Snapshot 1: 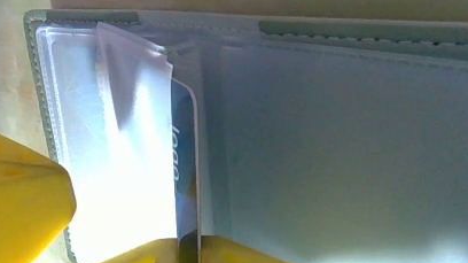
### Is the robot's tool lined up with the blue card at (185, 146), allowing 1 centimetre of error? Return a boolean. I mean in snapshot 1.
False

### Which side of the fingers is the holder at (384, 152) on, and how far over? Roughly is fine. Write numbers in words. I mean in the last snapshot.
Four centimetres to the right

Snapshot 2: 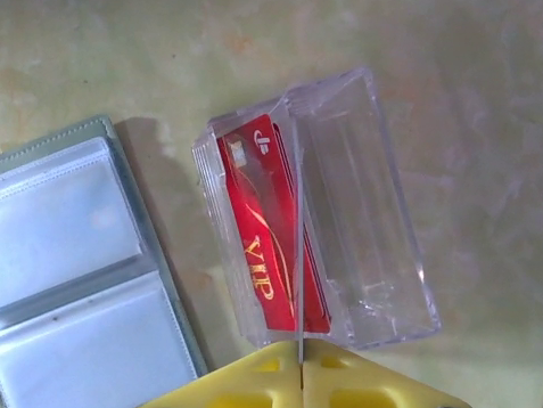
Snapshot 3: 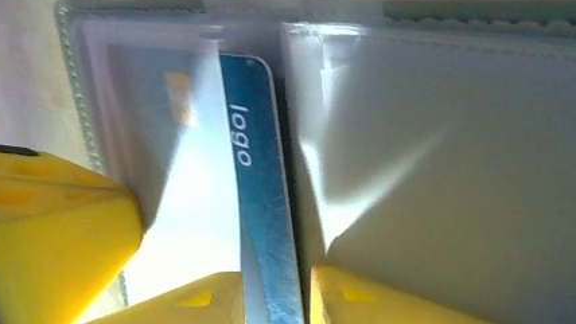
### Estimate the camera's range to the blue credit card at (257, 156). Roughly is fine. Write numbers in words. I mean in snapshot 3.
Nine centimetres

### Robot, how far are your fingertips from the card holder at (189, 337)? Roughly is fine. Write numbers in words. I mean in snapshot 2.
Fifteen centimetres

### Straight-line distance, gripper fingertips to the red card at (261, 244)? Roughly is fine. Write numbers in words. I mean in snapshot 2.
Eleven centimetres

